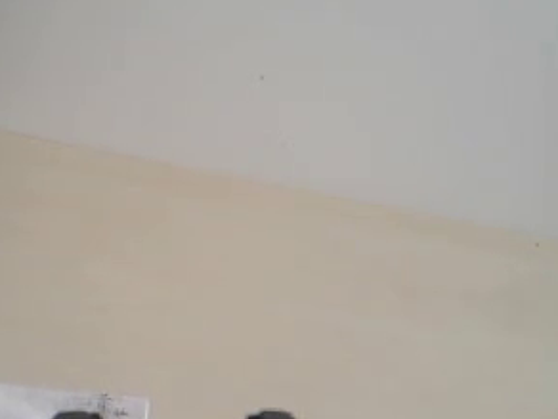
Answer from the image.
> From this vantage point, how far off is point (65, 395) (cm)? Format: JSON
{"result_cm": 41.7}
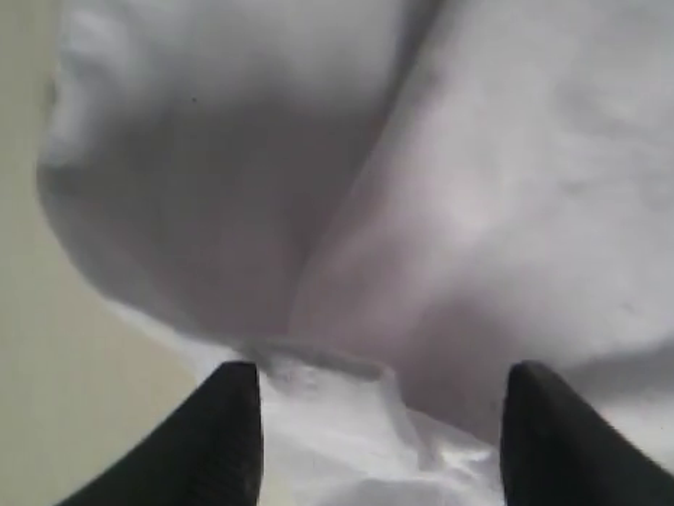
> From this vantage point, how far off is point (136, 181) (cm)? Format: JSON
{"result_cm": 17.1}
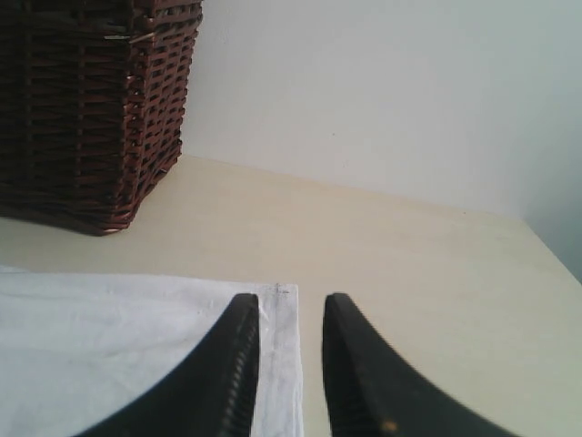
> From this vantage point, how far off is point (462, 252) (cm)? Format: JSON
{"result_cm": 58.3}
